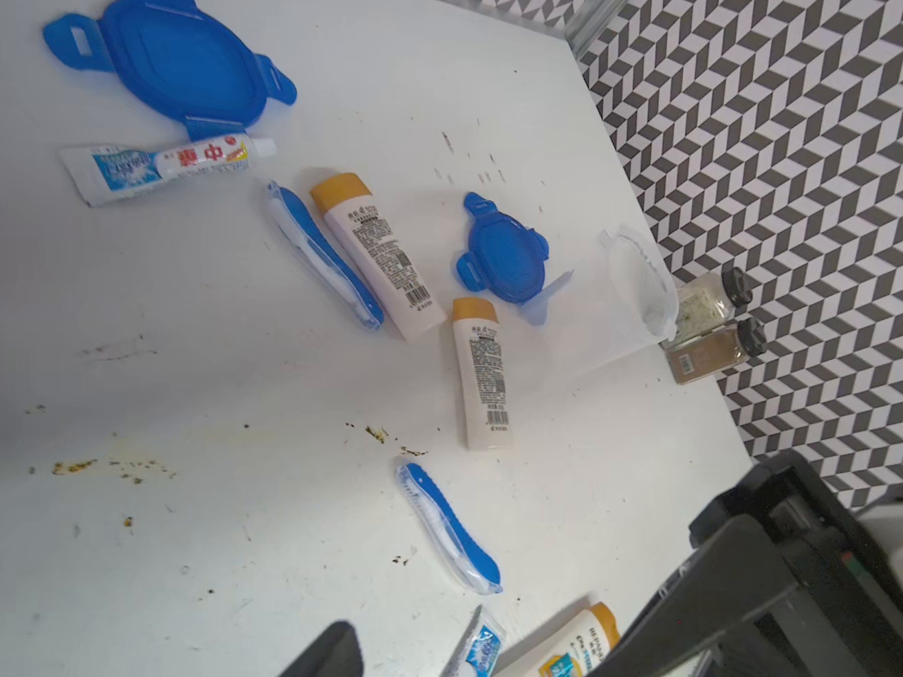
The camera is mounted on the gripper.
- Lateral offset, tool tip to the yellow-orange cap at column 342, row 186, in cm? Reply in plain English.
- The TCP must translate sideways to align with the yellow-orange cap at column 342, row 186, by 12.7 cm left.
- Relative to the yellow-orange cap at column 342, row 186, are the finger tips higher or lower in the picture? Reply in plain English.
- The finger tips are lower in the picture.
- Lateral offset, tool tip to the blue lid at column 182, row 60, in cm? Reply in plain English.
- The TCP must translate sideways to align with the blue lid at column 182, row 60, by 21.6 cm left.
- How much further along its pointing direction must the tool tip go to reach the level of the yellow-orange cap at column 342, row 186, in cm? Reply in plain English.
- Along the gripper's pointing direction, the yellow-orange cap at column 342, row 186 lies ahead of the fingertips by 29.2 cm.
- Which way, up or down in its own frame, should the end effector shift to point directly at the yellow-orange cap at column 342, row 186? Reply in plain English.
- In the gripper frame, the vertical direction toward the yellow-orange cap at column 342, row 186 is up.
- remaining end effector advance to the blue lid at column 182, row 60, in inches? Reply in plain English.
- To be level with the blue lid at column 182, row 60, the gripper must still advance 11.3 in.
